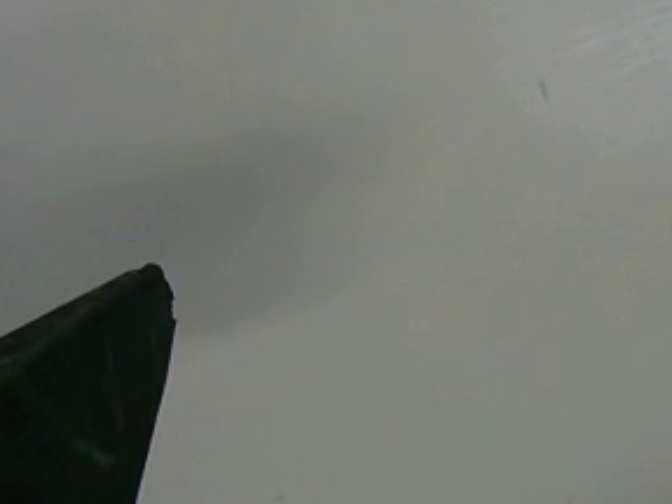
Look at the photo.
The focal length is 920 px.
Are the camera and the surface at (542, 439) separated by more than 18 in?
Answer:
no
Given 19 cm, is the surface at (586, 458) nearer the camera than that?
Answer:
no
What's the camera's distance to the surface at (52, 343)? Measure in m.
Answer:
0.117 m
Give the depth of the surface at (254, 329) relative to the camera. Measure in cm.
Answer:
27.6 cm
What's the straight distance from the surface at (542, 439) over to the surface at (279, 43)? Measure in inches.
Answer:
6.4 in
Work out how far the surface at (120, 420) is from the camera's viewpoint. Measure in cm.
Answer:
13.5 cm
